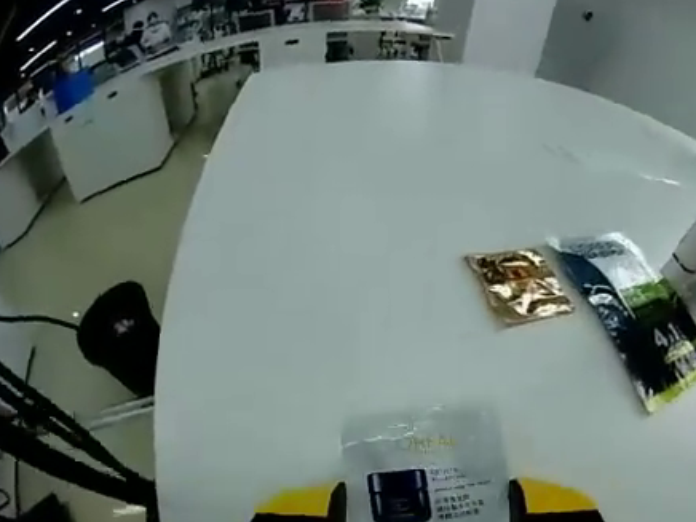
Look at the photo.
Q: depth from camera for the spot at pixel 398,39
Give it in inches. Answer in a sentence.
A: The spot at pixel 398,39 is at a depth of 136.9 in.
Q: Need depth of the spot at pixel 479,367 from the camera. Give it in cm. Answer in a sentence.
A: The camera is separated from the spot at pixel 479,367 by 15.6 cm.
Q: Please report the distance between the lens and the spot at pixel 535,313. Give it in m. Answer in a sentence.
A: Along the camera's viewing axis, the spot at pixel 535,313 is 0.180 m out.
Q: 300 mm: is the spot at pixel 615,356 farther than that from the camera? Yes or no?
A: No
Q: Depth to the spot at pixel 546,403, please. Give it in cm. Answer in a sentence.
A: The range from the camera to the spot at pixel 546,403 is 13.8 cm.
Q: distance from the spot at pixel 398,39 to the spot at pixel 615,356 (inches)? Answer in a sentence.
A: Measured point to point, the spot at pixel 398,39 and the spot at pixel 615,356 are 171.9 in apart.
